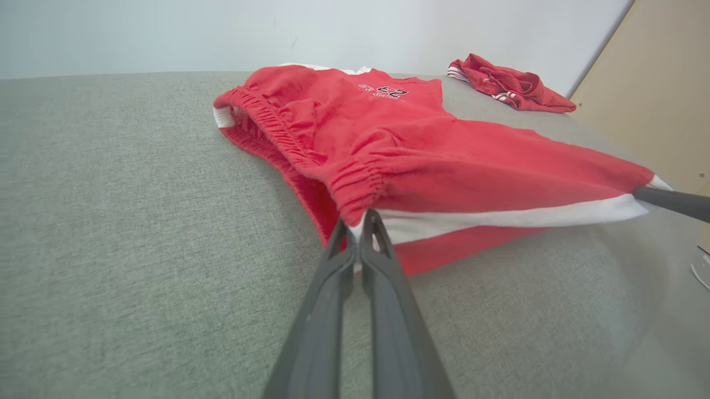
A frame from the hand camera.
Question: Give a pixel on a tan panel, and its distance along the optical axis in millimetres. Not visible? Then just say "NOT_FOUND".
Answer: (654, 94), 854mm

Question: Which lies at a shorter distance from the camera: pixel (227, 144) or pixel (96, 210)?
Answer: pixel (96, 210)

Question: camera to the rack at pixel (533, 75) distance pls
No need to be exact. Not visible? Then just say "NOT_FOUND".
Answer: NOT_FOUND

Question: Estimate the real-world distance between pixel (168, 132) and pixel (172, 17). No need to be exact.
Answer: 321mm

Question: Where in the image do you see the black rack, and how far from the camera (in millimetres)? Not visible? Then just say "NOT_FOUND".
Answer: NOT_FOUND

